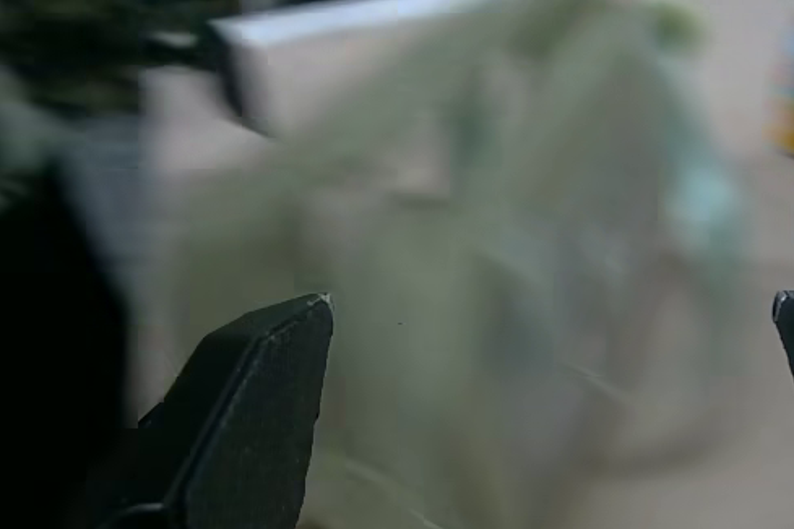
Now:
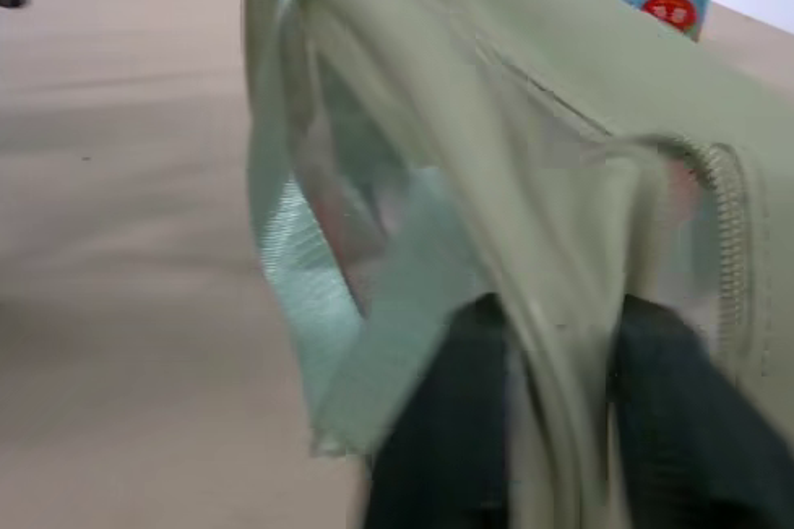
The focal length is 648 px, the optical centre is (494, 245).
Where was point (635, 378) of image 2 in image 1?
on the gripper
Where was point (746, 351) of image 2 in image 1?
out of view
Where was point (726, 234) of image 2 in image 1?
out of view
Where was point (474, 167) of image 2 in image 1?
out of view
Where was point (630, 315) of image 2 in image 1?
on the gripper
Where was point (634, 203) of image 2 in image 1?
out of view
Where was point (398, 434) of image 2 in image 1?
on the gripper
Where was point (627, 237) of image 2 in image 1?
out of view
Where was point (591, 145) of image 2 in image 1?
out of view
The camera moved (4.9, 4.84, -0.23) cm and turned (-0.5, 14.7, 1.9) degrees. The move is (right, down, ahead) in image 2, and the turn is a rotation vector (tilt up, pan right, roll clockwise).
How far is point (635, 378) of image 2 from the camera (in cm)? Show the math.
Same point in image 1: it moves with the camera, so can't triangulate
Depth ≈ 7.4 cm
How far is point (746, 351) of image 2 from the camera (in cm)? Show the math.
Same point in image 1: out of view, so can't triangulate
Depth ≈ 10.0 cm
